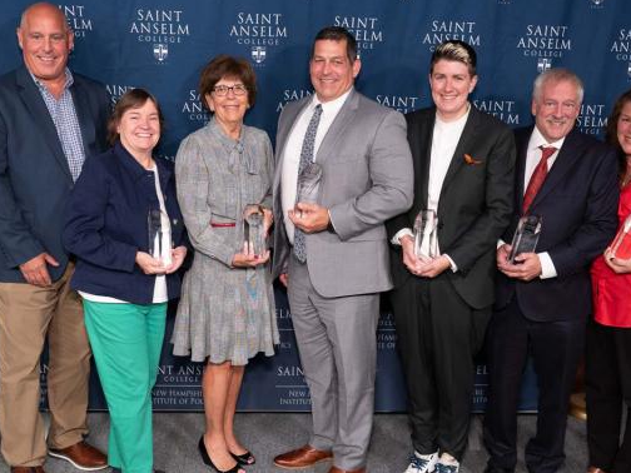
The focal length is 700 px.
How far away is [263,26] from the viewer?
313 cm

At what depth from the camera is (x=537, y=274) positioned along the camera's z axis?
8.20 ft

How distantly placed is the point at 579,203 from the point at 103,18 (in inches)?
83.8

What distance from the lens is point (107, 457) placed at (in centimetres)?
295

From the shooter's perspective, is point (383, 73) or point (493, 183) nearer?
point (493, 183)

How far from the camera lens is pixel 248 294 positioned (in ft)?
8.75

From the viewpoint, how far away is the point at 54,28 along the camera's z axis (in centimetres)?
254

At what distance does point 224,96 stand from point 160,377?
1.54 metres

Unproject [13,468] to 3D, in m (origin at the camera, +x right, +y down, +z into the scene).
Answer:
(-1.17, 0.90, 2.74)

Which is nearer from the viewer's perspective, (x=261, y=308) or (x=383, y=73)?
(x=261, y=308)

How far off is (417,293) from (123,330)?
1076 mm

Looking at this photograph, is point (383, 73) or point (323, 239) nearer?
point (323, 239)

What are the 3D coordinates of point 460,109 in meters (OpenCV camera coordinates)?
(0.52, -0.46, 2.52)

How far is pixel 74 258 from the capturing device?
2.73m

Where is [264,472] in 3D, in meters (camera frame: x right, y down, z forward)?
(-0.21, 0.97, 2.90)

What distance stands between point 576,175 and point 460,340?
73cm

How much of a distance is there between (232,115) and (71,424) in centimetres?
149

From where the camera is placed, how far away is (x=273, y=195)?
8.89ft

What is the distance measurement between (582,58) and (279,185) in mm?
1596

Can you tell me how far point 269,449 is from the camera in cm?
309

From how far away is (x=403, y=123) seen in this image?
2.57 metres
